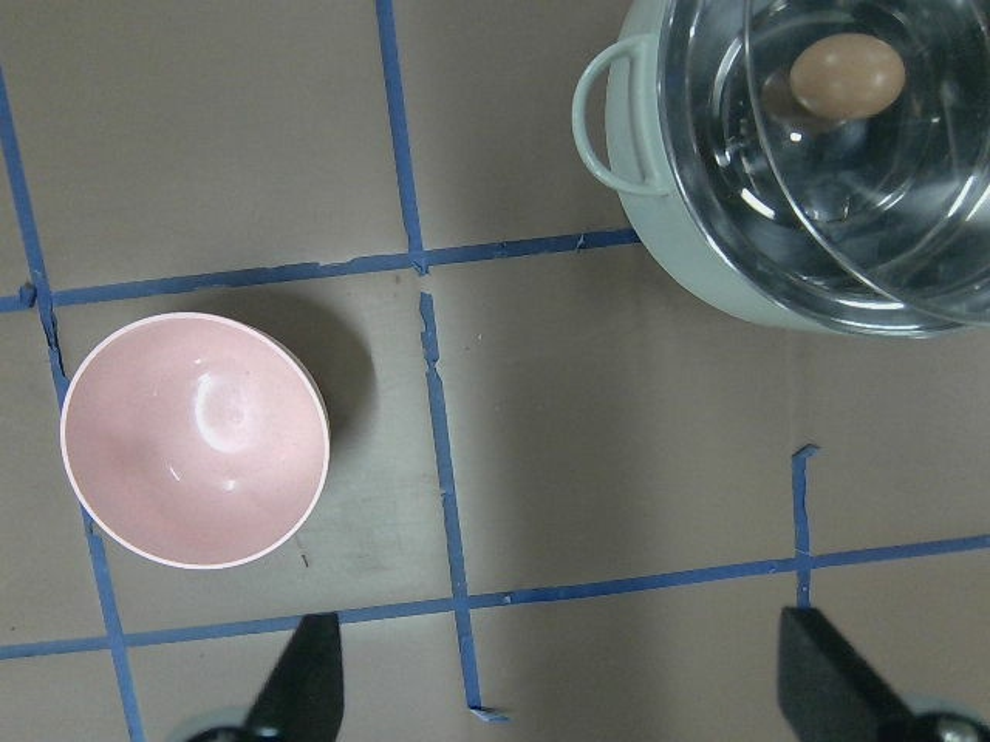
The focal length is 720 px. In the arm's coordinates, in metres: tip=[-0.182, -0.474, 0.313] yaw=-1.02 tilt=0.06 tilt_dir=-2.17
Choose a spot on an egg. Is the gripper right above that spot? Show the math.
Egg: pixel (846, 76)
Spot straight below the gripper: (506, 384)
Gap right in the picture ≈ 0.170 m
Gap up in the picture ≈ 0.172 m
Picture right, in the arm's axes = (cos(yaw), sin(yaw)) = (cos(-1.02), sin(-1.02)) = (0.523, -0.852)
Picture up, in the arm's axes = (-sin(yaw), cos(yaw)) = (0.852, 0.523)
Move = gap right × picture right + gap up × picture up = 0.170 × (0.523, -0.852) + 0.172 × (0.852, 0.523) = (0.235, -0.055) m
Goal = tip + move = (-0.182, -0.474) + (0.235, -0.055) = (0.053, -0.529) m
Distance to move = √(0.235² + (-0.055)²) = 0.241 m
Lined up (within 0.02 m)? 0.241 ≥ 0.02, so no
